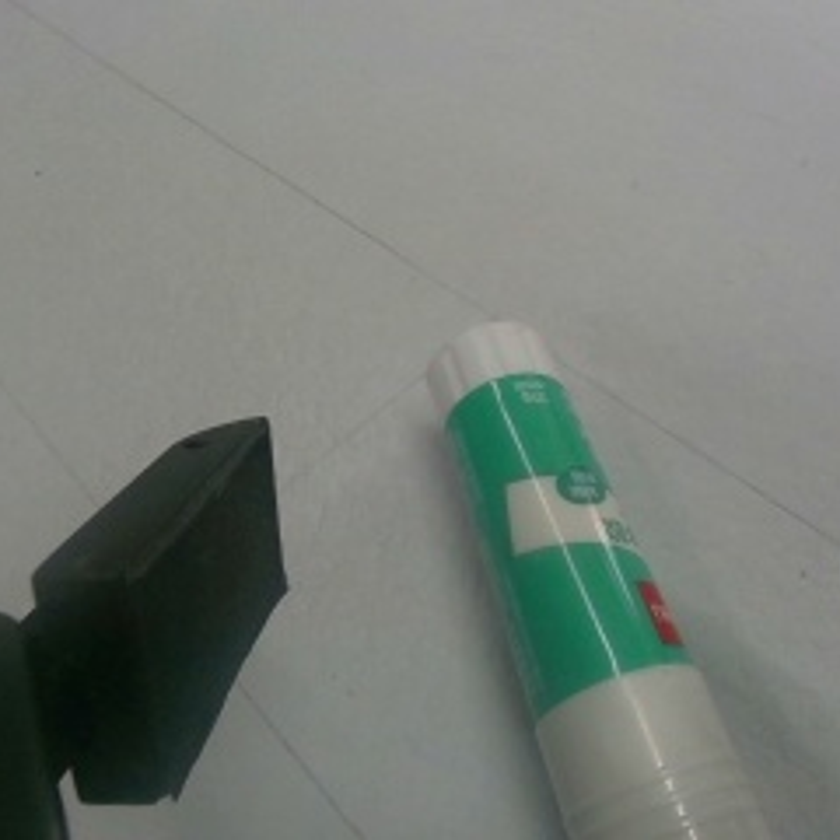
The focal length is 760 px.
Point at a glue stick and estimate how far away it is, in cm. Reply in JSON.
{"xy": [635, 740], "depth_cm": 10.2}
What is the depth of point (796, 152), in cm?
21.2
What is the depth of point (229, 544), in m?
0.083
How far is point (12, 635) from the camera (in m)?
0.063
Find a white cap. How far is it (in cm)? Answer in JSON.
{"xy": [498, 348], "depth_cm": 14.3}
